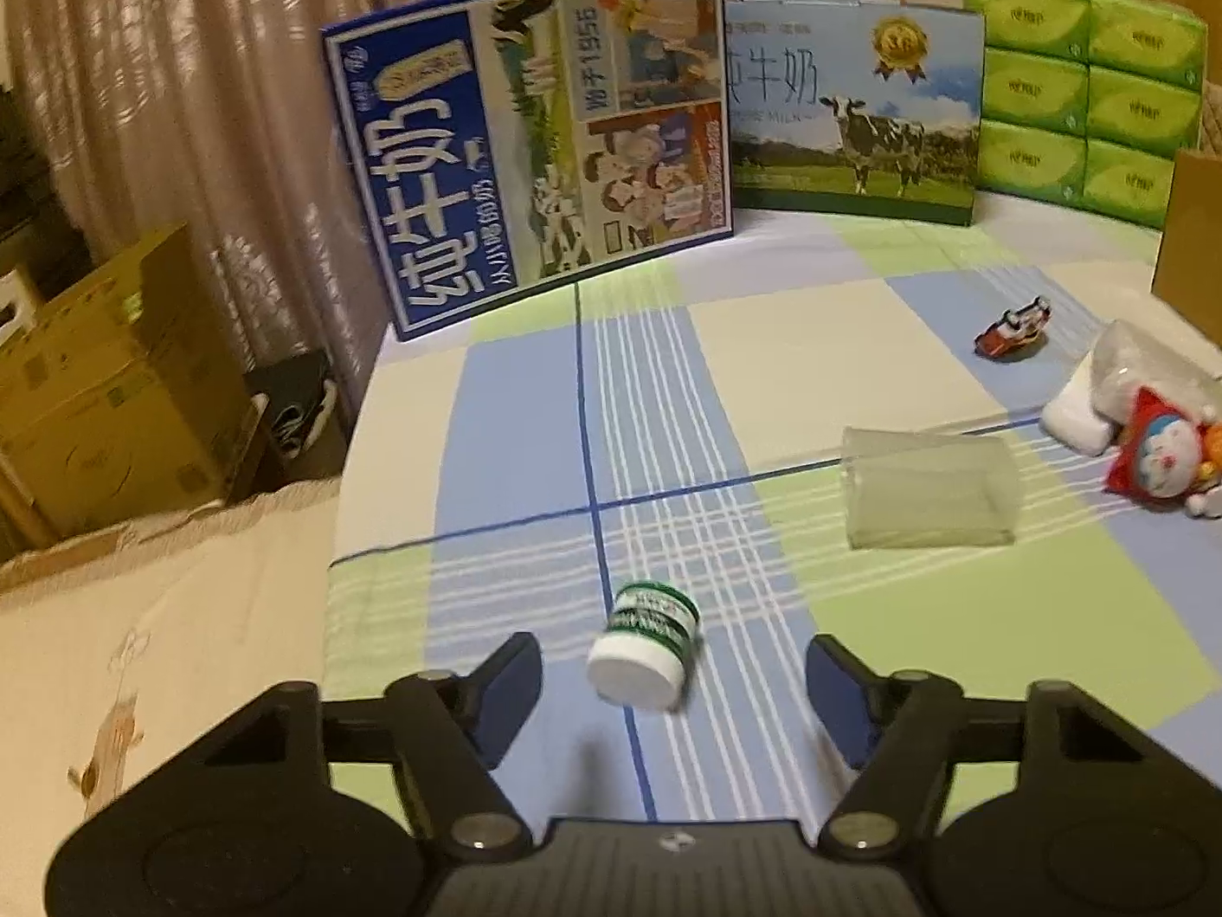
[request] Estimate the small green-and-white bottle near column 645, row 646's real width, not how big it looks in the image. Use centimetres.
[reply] It's about 2.9 centimetres across.
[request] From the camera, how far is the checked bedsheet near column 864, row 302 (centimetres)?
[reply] The depth is 40.3 centimetres.
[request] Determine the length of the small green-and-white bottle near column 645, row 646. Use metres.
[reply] Around 0.042 metres long.
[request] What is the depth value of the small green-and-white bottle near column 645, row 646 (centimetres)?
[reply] 19.3 centimetres or so.
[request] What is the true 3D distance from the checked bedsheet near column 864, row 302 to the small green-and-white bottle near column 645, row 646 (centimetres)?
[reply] Just about 30.2 centimetres.
